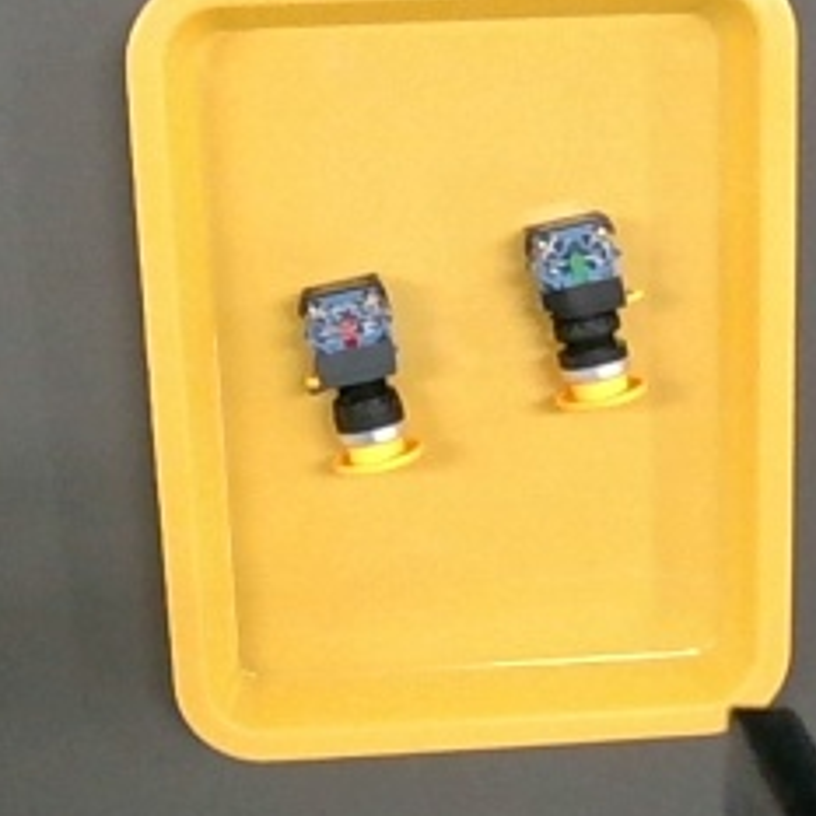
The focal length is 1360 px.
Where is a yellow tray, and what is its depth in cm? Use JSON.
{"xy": [572, 572], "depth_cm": 59.9}
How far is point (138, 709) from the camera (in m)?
0.607
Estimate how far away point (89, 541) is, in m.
0.592
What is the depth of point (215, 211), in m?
0.564
